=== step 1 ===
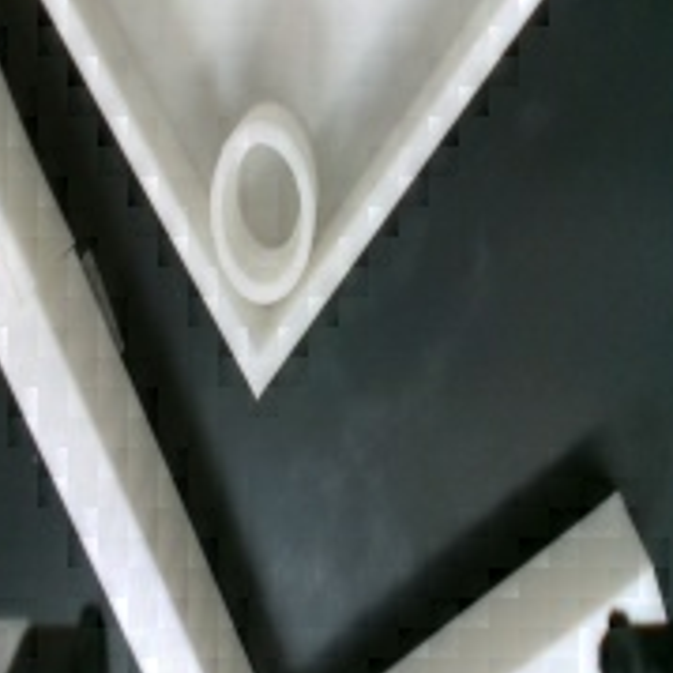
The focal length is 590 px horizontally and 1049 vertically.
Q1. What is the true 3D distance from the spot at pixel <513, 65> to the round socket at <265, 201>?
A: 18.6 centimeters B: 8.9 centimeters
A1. B

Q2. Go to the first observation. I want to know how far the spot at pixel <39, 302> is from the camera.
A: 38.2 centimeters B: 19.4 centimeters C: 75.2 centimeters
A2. B

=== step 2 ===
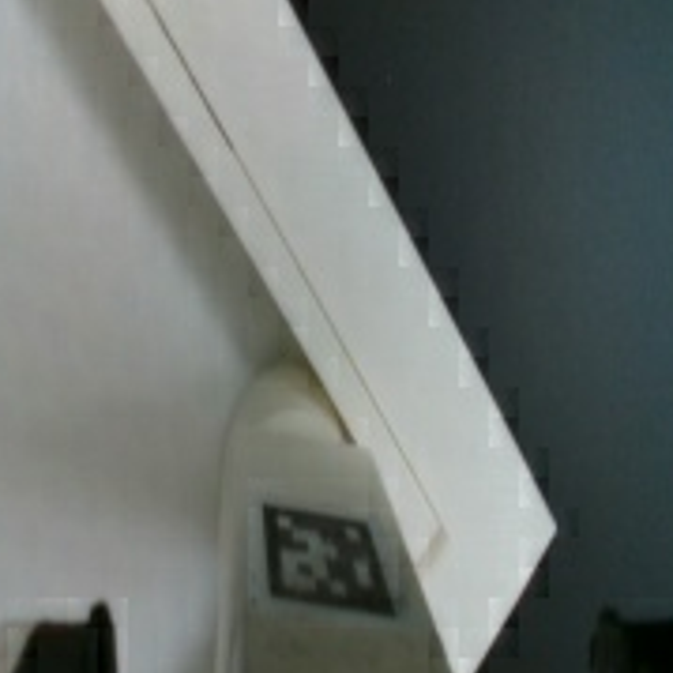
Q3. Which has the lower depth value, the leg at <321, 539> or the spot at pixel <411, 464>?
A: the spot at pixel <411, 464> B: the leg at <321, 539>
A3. B

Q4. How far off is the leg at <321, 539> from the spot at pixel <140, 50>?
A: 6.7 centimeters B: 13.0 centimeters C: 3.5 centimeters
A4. A

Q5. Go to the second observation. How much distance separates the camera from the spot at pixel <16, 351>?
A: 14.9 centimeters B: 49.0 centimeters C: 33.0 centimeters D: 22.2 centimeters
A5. A

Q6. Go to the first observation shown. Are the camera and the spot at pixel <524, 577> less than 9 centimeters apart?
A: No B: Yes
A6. A

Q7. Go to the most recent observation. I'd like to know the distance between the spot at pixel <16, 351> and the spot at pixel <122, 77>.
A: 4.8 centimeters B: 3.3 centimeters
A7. A

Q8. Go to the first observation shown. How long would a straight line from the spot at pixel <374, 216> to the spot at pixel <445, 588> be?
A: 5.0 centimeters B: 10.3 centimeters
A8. B

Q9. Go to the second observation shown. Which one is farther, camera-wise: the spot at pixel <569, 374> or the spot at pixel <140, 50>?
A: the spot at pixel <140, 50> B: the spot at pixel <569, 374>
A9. B

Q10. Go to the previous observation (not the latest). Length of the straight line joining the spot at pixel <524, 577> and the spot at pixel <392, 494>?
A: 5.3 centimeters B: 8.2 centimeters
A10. A

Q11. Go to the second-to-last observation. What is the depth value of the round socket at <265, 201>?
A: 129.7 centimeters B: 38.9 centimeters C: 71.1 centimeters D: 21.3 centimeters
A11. D

